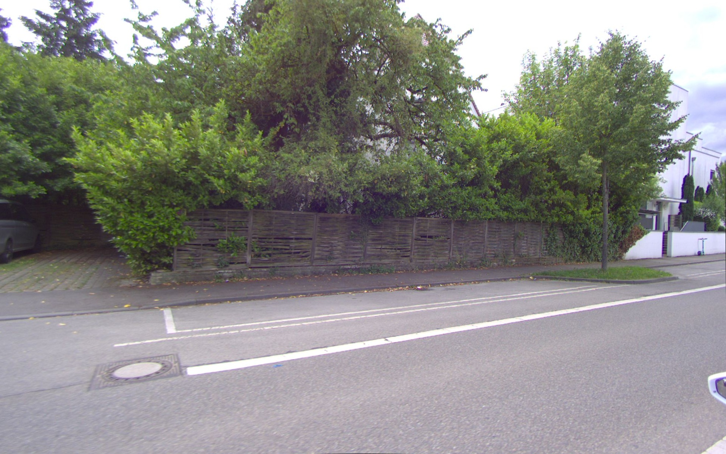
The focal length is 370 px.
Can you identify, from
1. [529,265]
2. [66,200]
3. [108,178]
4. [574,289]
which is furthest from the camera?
[66,200]

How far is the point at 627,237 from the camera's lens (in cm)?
2038

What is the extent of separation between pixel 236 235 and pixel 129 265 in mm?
4008

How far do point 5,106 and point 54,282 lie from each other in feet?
28.3

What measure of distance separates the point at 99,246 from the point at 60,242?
4.47 ft

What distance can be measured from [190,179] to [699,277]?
16.5m

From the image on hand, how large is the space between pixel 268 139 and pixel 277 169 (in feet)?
5.51

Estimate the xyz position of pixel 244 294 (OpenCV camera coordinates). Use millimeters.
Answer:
(-2622, 1350, 8015)

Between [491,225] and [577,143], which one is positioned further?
[491,225]

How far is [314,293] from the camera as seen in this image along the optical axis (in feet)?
28.4

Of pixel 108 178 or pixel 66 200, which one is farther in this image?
pixel 66 200

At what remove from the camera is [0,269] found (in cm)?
965

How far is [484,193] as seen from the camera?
1417cm

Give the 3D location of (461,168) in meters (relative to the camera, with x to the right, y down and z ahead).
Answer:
(3.20, -1.96, 12.48)

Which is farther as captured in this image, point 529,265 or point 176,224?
point 529,265

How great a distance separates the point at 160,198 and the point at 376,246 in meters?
6.24

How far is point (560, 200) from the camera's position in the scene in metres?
16.4

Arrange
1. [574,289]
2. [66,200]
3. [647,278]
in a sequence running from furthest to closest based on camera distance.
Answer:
1. [66,200]
2. [647,278]
3. [574,289]

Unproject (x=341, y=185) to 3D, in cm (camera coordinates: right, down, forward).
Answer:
(-63, -110, 977)

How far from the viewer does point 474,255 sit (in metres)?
14.2

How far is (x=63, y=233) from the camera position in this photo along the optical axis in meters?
15.5

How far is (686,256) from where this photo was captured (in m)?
22.3

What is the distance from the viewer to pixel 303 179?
29.9 ft
